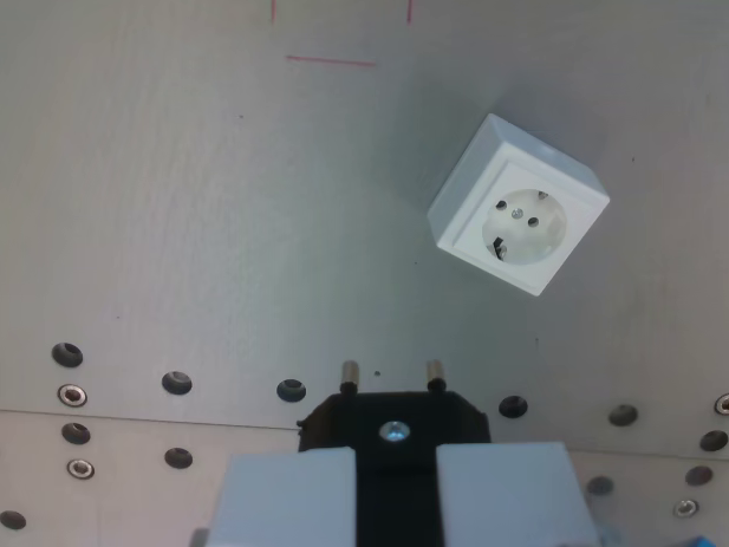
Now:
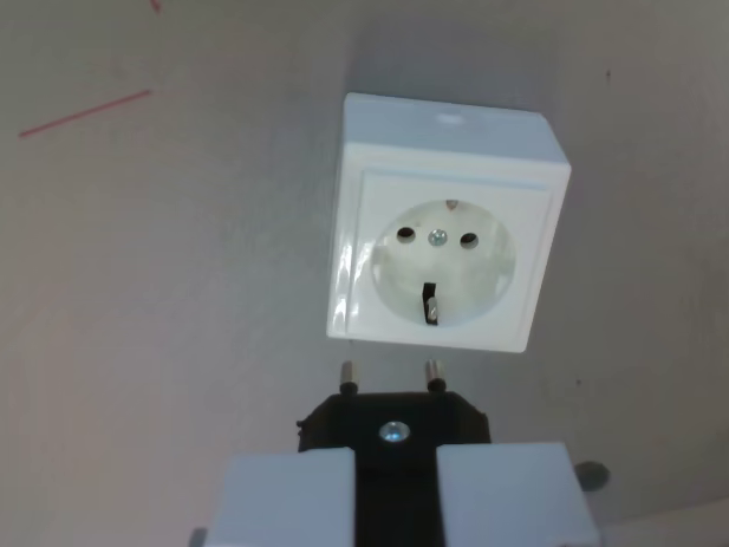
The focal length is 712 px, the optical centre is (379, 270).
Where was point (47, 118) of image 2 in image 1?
[307, 54]
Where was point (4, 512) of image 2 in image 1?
[120, 298]
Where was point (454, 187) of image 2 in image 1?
[550, 186]
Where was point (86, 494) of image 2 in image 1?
[188, 305]
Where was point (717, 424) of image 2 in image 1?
[604, 397]
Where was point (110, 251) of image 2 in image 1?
[298, 149]
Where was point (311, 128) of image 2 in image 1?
[457, 123]
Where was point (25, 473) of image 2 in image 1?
[154, 275]
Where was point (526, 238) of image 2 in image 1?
[571, 229]
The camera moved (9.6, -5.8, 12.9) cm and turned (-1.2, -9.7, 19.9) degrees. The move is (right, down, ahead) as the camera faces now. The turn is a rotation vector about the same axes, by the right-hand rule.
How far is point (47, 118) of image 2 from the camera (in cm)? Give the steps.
In image 1: (307, 54)
Lens distortion: small
Without the rotation = (307, 54) rotated by (1.2, 9.7, -19.9) degrees = (354, 57)
Disparity in x = 354 - 47 = 307 px
Pixels from centre = 354 - 379 = -25 px
Depth = (focal length · move right - pixels from centre · move ahead) / disparity = (712 · 9.6 - (-25) · 12.9) / 307 = (6835.2 - (-322.5)) / 307 = 7157.7 / 307 = 23.3 cm
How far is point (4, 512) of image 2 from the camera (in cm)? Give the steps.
In image 1: (120, 298)
Lens distortion: small
Without the rotation = (120, 298) rotated by (1.2, 9.7, -19.9) degrees = (269, 345)
Disparity in x = 269 - 4 = 265 px
Pixels from centre = 269 - 379 = -110 px
Depth = (focal length · move right - pixels from centre · move ahead) / disparity = (712 · 9.6 - (-110) · 12.9) / 265 = (6835.2 - (-1419)) / 265 = 8254.2 / 265 = 31.1 cm
